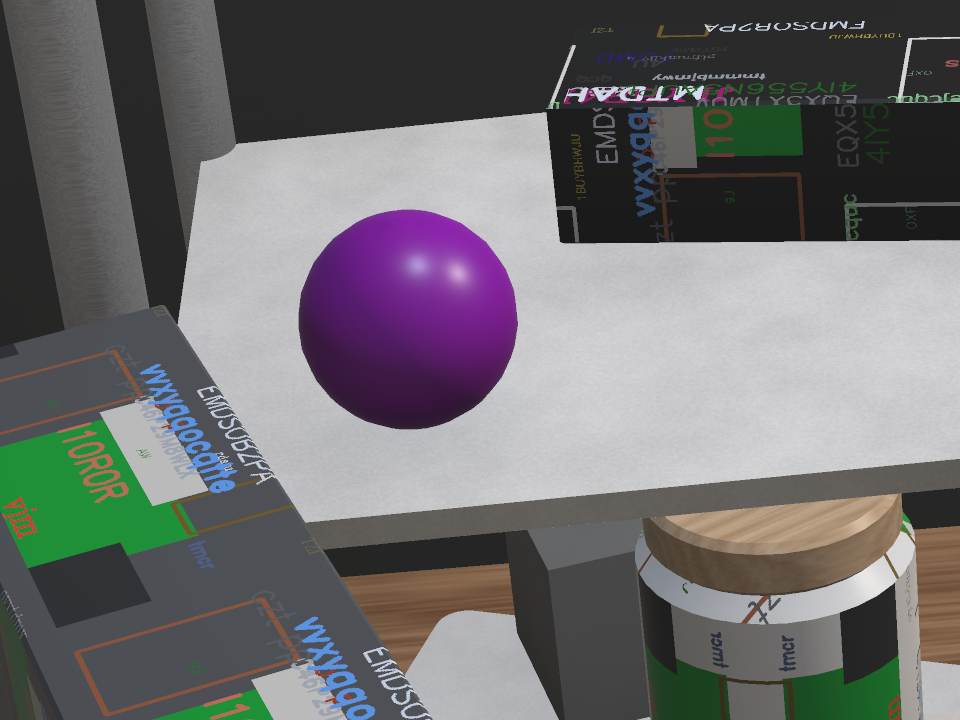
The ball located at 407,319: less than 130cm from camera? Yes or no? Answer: yes
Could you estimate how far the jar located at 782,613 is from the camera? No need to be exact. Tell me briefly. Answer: The camera is 77cm from the jar located at 782,613.
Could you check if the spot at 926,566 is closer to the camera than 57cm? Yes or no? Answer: no
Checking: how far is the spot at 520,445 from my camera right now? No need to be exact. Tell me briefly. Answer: About 68cm from the camera.
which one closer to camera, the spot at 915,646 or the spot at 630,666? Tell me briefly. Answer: the spot at 915,646
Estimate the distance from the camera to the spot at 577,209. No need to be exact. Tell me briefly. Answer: The camera is 75cm from the spot at 577,209.
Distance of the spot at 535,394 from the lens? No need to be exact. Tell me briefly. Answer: About 70cm.
